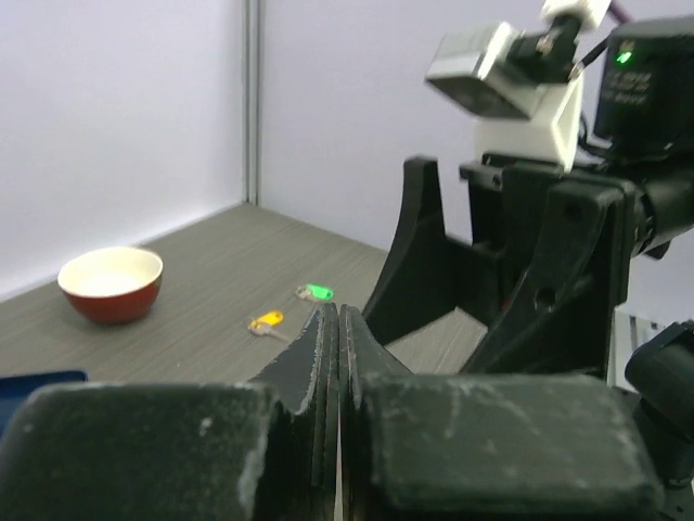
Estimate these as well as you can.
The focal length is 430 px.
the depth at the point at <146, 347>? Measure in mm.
Its depth is about 497mm.

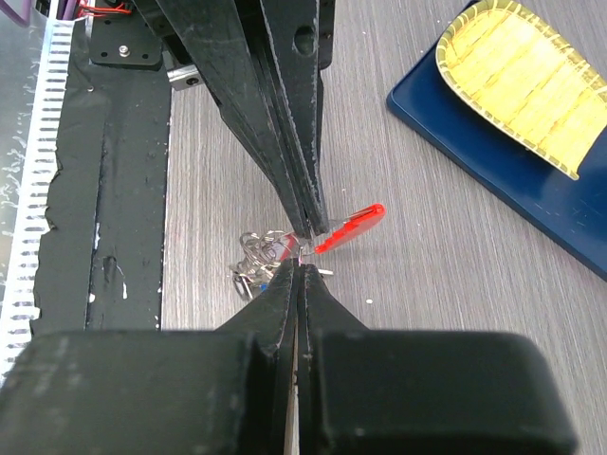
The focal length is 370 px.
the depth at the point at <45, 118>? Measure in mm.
Its depth is about 352mm.

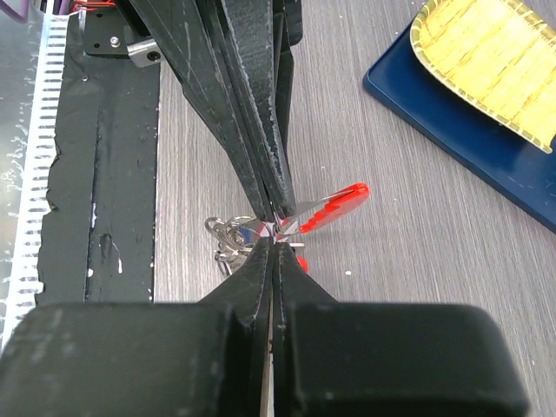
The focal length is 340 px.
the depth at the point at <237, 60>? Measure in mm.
Its depth is about 105mm.

